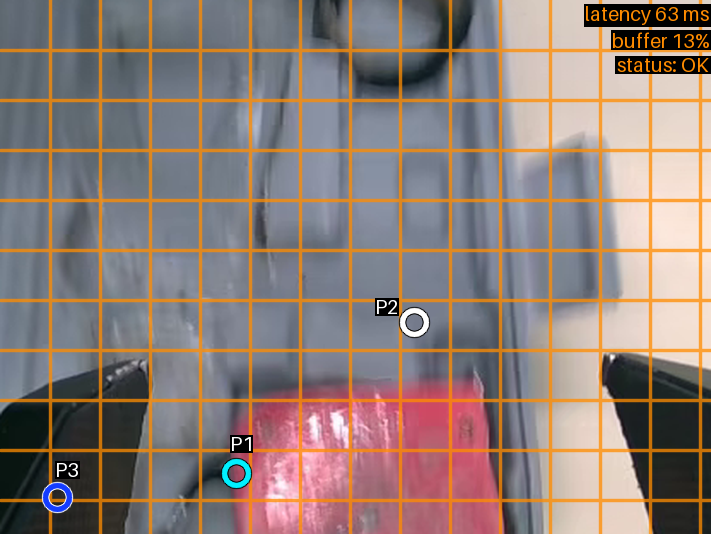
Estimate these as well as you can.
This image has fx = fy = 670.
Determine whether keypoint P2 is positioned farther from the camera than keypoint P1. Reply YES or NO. YES
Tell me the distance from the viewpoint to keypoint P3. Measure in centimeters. 6.4 cm
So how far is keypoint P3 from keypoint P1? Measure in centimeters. 8.2 cm
